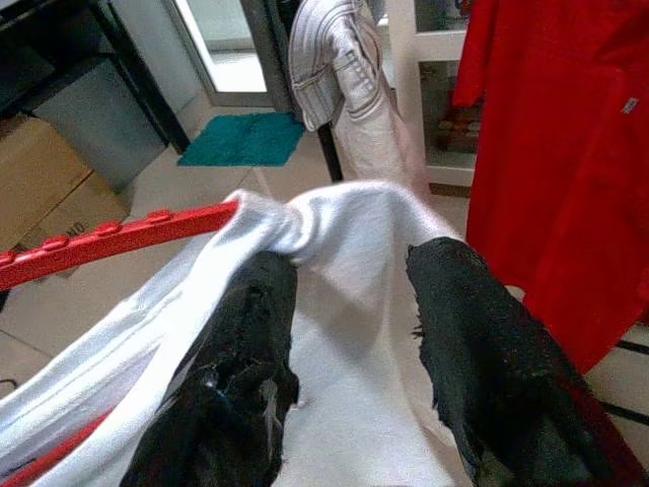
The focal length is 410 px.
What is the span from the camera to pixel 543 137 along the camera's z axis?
18.68 inches

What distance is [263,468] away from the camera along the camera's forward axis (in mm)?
63

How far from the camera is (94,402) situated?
11.0cm

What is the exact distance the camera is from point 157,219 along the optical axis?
0.10 meters

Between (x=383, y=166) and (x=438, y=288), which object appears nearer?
(x=438, y=288)

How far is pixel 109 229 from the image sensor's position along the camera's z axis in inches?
3.91

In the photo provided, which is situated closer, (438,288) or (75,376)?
(438,288)

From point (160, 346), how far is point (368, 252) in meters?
0.06

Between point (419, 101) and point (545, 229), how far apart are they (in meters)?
0.53

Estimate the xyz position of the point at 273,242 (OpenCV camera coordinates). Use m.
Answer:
(-0.013, 0.001, 0.096)

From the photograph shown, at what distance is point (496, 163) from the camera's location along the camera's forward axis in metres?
0.56

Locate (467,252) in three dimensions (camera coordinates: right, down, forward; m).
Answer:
(0.029, 0.003, 0.088)

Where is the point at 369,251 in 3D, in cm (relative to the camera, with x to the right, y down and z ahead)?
(1.1, 0.4, 11.5)

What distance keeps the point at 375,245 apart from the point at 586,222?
46.8 centimetres

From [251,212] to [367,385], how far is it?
0.08 meters

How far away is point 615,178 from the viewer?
16.85 inches

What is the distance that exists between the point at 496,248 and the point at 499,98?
237mm

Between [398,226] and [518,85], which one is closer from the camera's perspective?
[398,226]

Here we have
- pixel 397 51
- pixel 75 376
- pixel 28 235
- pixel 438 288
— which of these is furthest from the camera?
pixel 28 235

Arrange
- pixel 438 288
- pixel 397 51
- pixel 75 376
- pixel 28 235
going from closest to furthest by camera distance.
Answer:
pixel 438 288
pixel 75 376
pixel 397 51
pixel 28 235

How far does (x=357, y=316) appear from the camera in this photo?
12.8 centimetres

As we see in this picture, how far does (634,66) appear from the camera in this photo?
365mm

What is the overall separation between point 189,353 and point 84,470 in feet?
0.19
